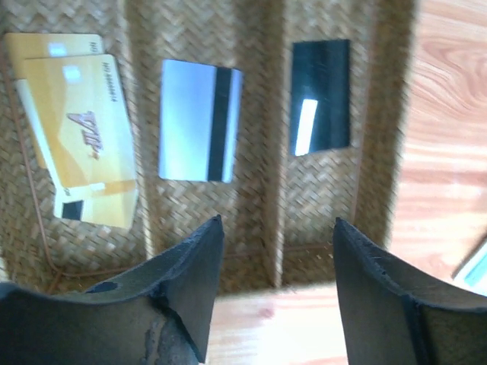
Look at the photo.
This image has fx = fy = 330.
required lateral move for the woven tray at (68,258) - Left
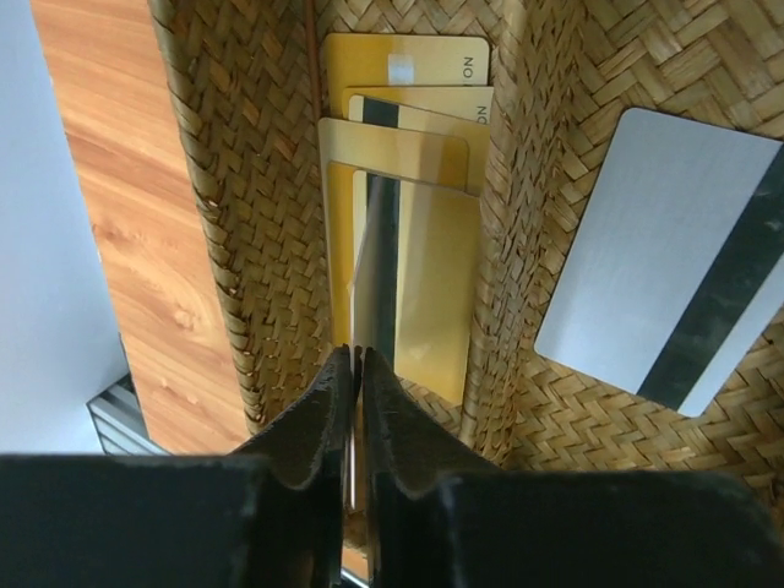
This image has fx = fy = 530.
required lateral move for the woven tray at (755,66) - Right
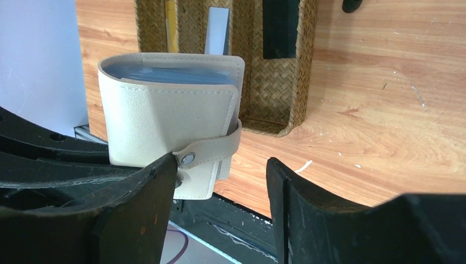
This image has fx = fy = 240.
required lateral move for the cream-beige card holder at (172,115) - Left
